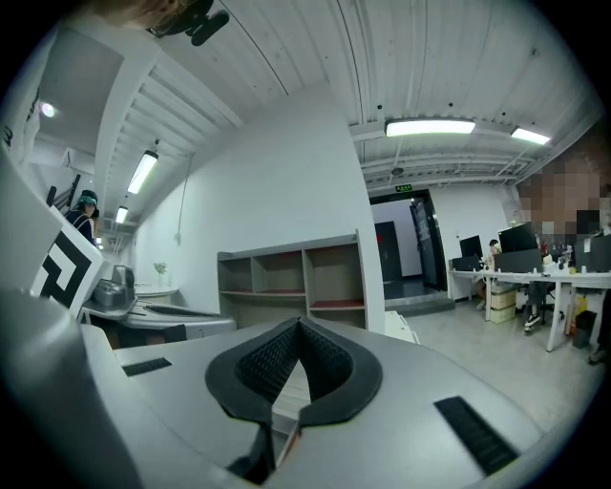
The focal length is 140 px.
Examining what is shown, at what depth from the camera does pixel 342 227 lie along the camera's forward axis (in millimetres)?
736

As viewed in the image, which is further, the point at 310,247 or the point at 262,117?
the point at 262,117

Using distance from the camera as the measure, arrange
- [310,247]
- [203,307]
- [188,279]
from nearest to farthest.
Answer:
[310,247], [203,307], [188,279]

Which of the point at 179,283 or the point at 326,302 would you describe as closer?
the point at 326,302

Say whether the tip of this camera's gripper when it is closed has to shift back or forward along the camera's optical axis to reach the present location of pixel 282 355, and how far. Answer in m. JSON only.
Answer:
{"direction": "back", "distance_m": 0.023}

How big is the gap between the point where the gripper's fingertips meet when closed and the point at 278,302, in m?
0.777

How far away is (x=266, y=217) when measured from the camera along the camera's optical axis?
909 mm

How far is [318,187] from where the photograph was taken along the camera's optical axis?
0.805 m

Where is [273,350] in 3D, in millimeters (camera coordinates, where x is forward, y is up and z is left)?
(76, -64, 18)

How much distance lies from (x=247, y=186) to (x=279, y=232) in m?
0.479

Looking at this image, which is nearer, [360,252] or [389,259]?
[360,252]

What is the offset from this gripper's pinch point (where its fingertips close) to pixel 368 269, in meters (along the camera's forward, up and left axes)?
(0.557, -0.063, -0.332)

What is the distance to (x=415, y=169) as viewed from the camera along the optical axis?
2.307 meters

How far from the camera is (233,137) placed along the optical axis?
1208 mm

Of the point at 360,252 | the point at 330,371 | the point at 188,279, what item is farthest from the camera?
the point at 188,279

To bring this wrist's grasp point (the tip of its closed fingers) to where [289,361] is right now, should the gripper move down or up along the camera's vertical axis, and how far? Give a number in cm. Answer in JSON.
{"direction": "down", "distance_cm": 3.2}

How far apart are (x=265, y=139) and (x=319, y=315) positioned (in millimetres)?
1336

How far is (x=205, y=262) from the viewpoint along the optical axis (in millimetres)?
1104

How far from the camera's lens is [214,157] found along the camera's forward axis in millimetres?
1282

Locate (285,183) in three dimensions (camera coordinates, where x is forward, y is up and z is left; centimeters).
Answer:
(88.6, 40.2, 10.7)

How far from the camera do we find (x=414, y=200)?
306.7 cm

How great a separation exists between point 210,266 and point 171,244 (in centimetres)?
95.5

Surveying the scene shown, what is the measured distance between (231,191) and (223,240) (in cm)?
40.4

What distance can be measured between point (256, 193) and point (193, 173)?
4.100 ft

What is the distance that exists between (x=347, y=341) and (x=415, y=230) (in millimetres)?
4321

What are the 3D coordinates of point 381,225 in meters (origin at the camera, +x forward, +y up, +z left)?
(3.775, 0.571, -2.236)

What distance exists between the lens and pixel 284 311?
798 mm
